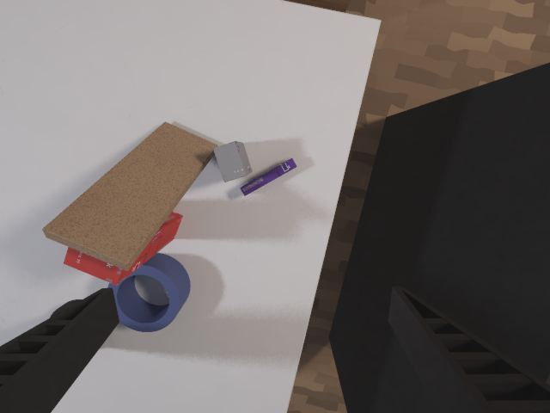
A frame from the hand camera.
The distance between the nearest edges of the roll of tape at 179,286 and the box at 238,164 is 16.0 cm.
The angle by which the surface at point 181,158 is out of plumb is 35 deg.
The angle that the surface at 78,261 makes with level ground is 0 deg.
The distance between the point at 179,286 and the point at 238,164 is 20.2 cm.
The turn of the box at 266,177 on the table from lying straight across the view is 29 deg.
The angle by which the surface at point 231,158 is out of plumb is 90 deg.
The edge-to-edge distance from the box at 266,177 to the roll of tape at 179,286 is 15.3 cm.
